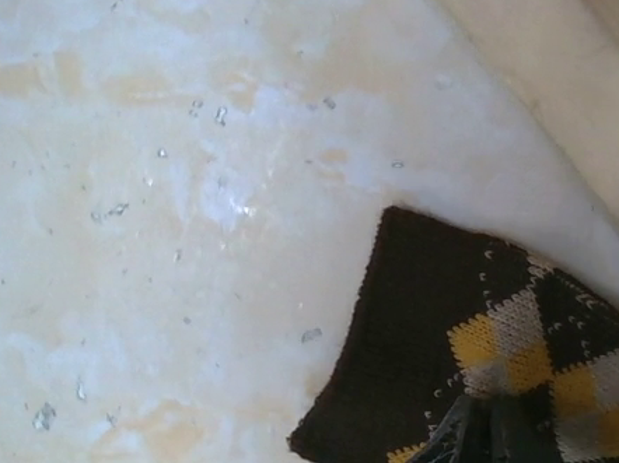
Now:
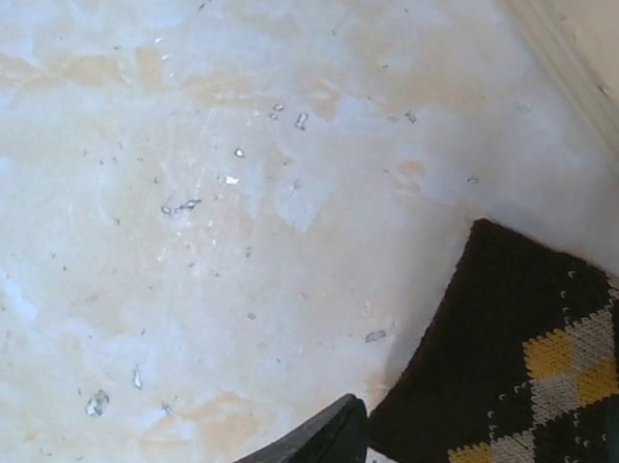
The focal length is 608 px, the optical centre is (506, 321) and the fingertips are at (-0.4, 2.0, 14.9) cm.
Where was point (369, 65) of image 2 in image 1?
[283, 52]
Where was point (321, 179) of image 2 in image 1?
[245, 174]
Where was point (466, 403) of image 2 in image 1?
[398, 403]
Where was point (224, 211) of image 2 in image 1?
[153, 214]
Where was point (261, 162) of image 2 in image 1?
[184, 162]
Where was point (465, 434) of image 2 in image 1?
[402, 436]
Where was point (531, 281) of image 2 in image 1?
[447, 266]
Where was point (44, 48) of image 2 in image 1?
out of view
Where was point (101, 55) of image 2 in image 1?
[22, 63]
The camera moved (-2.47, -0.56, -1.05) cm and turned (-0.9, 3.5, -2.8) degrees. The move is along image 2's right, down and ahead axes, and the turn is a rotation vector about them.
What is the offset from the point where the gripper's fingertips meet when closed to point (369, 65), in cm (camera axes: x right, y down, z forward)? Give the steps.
Match in image 1: (283, 52)
Lens distortion: small
Corrected for the turn = (283, 52) rotated by (0.9, -3.5, 2.8) degrees = (252, 22)
Disparity in x = 252 - 369 = -117 px
Pixels from centre = 252 - 506 = -254 px
Depth = (focal length * move right - pixels from centre * move ahead) / disparity = (608 * (-2.47) - (-254) * (-1.05)) / (-117) = (-1501.76 - 266.7) / (-117) = -1768.46 / (-117) = 15.1 cm
Right of the camera = (x - centre x) * depth / focal length = (369 - 506) * 15.1 / 608 = -3.4 cm
Down from the camera = (y - centre y) * depth / focal length = (65 - 321) * 15.1 / 608 = -6.4 cm
Offset = (right, down, depth) - fingertips = (-3.4, -6.4, 15.1) - (-0.4, 2.0, 14.9) = (-3.0, -8.4, 0.2) cm
Between the fingers? no
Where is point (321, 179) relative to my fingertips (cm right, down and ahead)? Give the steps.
Match in image 1: (245, 174)
Lens distortion: small
Corrected for the turn = (245, 174) rotated by (0.9, -3.5, 2.8) degrees = (207, 146)
Disparity in x = 207 - 321 = -114 px
Pixels from centre = 207 - 506 = -299 px
Depth = (focal length * move right - pixels from centre * move ahead) / disparity = (608 * (-2.47) - (-299) * (-1.05)) / (-114) = (-1501.76 - 313.95) / (-114) = -1815.71 / (-114) = 15.9 cm
Right of the camera = (x - centre x) * depth / focal length = (321 - 506) * 15.9 / 608 = -4.8 cm
Down from the camera = (y - centre y) * depth / focal length = (179 - 321) * 15.9 / 608 = -3.7 cm
Offset = (right, down, depth) - fingertips = (-4.8, -3.7, 15.9) - (-0.4, 2.0, 14.9) = (-4.4, -5.7, 1.0) cm
Between the fingers? no
